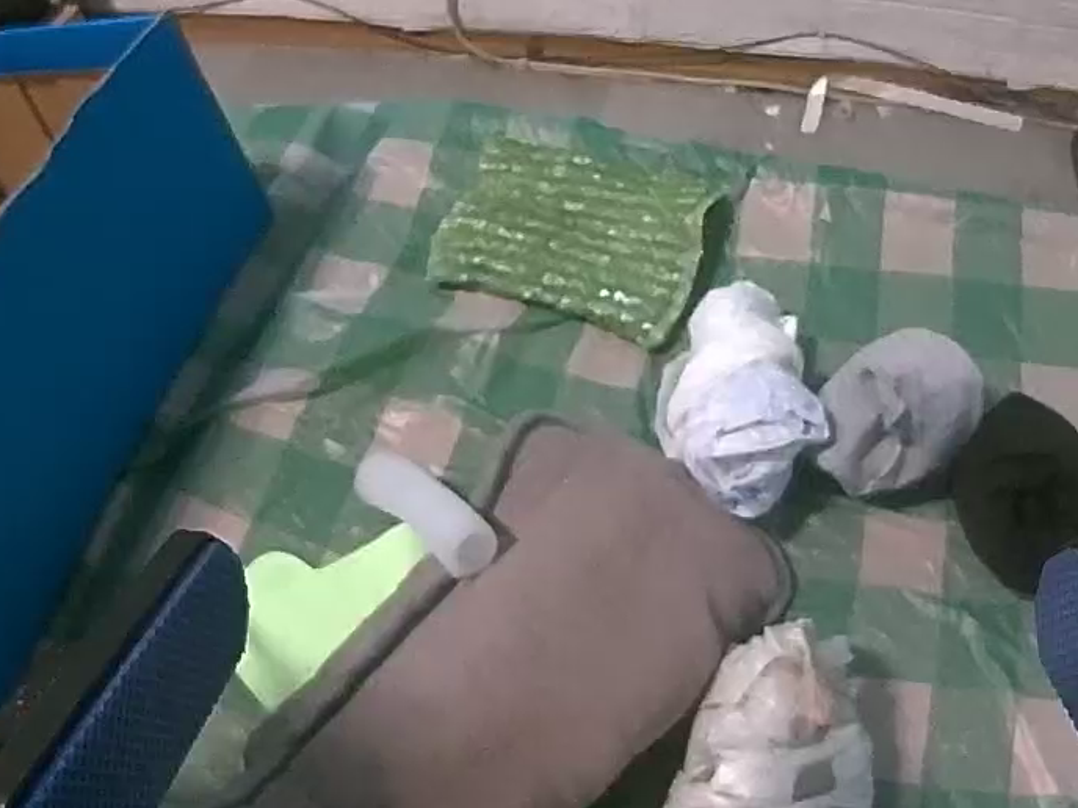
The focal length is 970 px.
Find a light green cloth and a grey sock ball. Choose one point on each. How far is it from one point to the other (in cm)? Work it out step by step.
Light green cloth: pixel (320, 611), depth ≈ 30.1 cm
Grey sock ball: pixel (903, 414), depth ≈ 29.6 cm
Gap in the image plane ≈ 20.3 cm
Depth gap = 30.1 - 29.6 = 0.5 cm
Straight-line distance = √(gap in the image plane² + depth gap²) = √(20.3² + 0.5²) = 20.3 cm
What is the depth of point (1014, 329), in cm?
36.9
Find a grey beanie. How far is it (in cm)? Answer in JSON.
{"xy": [558, 652], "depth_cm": 25.9}
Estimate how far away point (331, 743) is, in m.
0.226
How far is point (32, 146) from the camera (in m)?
0.421
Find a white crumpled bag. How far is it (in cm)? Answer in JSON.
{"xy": [738, 398], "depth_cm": 30.5}
